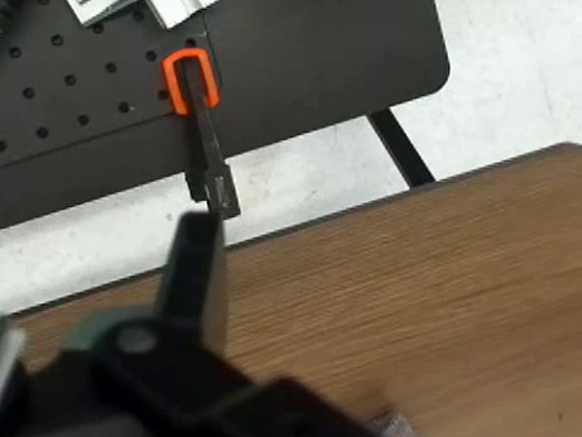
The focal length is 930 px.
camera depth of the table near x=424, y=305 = 662 mm
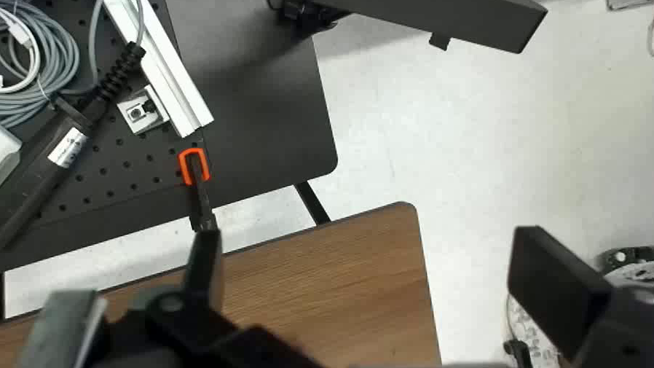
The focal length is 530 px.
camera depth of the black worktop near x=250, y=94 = 612 mm
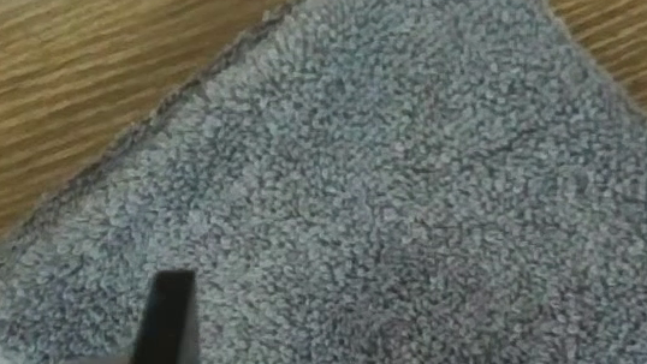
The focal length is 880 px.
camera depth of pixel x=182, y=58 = 243 mm
